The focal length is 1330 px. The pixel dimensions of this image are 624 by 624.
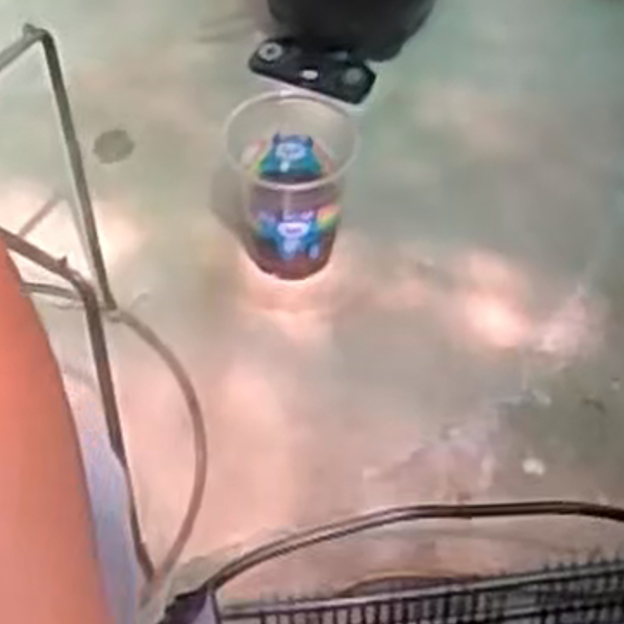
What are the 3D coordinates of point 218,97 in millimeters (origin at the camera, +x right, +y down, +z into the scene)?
(-69, -160, 979)

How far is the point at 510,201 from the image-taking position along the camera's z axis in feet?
3.016

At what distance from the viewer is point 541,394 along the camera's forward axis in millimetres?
837

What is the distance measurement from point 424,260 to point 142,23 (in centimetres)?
34.0

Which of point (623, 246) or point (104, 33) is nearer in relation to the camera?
point (623, 246)

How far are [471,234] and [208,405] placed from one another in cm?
21.8

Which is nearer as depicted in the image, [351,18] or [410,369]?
[410,369]

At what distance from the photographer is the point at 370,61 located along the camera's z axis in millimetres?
1008

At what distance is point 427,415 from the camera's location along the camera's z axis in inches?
32.54

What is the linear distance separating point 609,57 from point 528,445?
0.348 meters

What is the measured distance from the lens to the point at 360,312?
877 millimetres

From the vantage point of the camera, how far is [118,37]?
1065 millimetres

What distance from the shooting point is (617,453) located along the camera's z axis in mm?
818

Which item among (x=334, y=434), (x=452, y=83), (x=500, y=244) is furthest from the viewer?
(x=452, y=83)

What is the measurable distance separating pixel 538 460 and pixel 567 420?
3.6cm

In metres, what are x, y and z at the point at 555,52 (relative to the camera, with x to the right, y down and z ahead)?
(0.188, -0.201, 1.018)

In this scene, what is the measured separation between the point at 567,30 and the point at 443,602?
0.607m

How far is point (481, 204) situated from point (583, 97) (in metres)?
0.142

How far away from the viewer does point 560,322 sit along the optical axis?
866 millimetres

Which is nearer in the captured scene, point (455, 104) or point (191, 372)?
point (191, 372)

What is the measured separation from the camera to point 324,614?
0.553 m

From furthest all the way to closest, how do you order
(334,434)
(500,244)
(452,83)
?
(452,83), (500,244), (334,434)

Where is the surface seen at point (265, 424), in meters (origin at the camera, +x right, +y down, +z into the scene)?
(-0.029, 0.068, 0.821)
